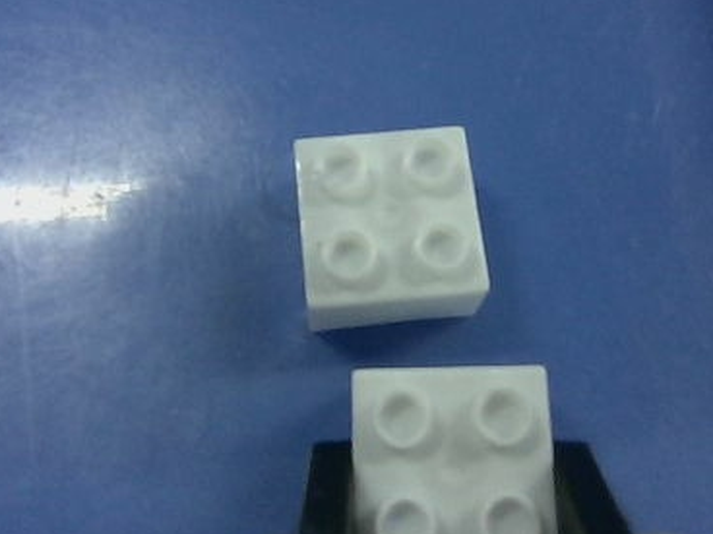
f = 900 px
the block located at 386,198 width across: 0.031 metres.
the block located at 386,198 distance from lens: 0.162 metres.
